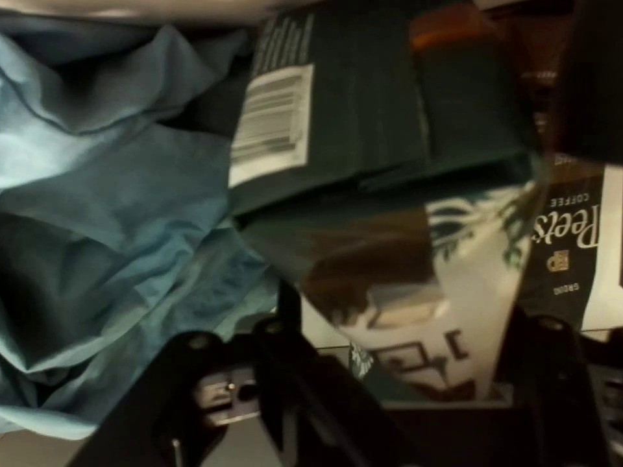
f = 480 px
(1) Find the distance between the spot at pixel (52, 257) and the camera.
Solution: 17.7 centimetres
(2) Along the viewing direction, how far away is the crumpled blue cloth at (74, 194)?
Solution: 16.1 centimetres
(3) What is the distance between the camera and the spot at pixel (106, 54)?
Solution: 12.9 centimetres
